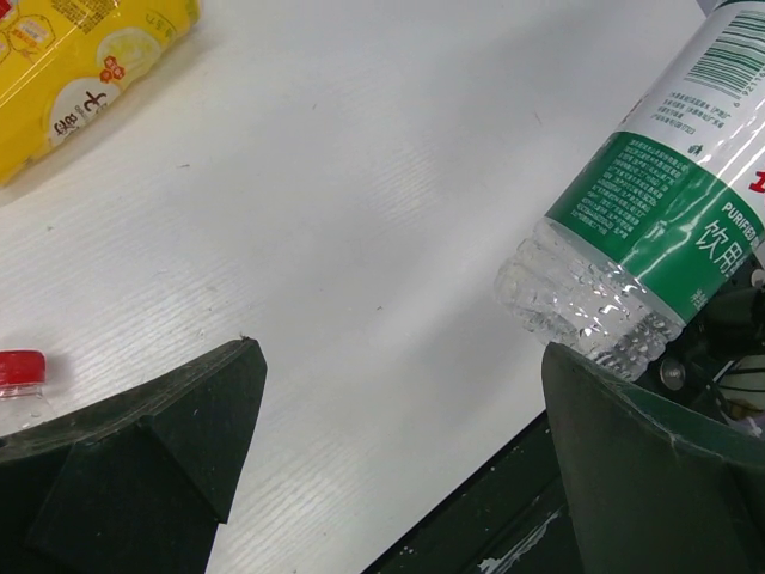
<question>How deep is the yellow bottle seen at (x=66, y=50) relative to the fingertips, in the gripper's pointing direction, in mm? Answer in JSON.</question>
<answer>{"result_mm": 203}</answer>
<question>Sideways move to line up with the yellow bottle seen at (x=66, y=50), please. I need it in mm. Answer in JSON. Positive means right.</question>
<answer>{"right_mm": -195}</answer>
